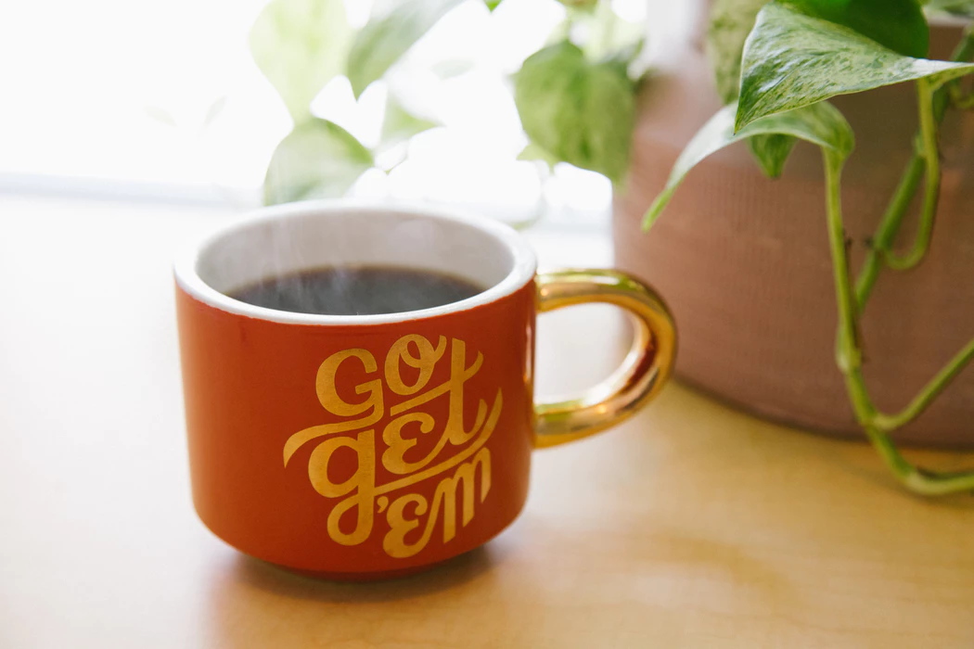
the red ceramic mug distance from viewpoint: 0.377 m.
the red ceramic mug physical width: 0.092 m.
